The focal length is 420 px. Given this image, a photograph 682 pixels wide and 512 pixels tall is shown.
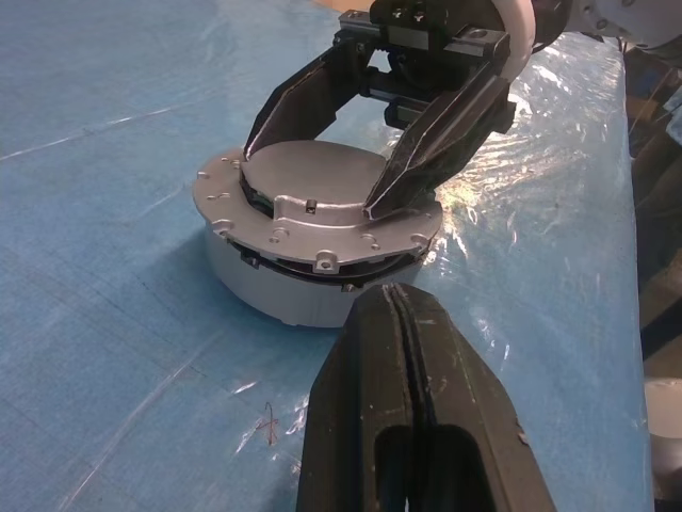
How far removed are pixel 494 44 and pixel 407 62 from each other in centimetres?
4.0

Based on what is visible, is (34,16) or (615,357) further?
(34,16)

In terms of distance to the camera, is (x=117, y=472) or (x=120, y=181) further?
(x=120, y=181)

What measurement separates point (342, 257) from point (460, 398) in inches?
2.81

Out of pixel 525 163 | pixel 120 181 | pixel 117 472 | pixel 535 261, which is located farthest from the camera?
pixel 525 163

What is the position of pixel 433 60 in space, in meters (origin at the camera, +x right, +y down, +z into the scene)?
(0.036, -0.081, 0.165)

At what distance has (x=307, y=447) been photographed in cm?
6.1

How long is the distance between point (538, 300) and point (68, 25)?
40.4 centimetres

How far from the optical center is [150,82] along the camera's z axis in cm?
28.8

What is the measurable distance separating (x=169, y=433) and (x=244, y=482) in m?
0.028

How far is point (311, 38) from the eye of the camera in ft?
1.401

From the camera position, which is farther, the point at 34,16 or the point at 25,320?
the point at 34,16

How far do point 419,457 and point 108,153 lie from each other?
0.750 ft

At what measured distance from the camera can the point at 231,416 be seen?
0.135m

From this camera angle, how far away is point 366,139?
0.295m

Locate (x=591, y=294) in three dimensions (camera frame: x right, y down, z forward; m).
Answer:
(0.134, 0.018, 0.224)

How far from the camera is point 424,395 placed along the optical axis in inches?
2.45

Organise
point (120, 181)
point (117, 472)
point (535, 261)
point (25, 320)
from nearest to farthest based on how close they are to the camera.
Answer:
point (117, 472), point (25, 320), point (120, 181), point (535, 261)

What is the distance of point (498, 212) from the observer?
262 millimetres

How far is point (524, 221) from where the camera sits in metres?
0.263

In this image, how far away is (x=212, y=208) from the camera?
0.471 ft

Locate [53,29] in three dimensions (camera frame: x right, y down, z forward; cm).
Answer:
(-22.8, -18.3, 32.0)

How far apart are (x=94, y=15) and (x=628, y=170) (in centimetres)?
48.9
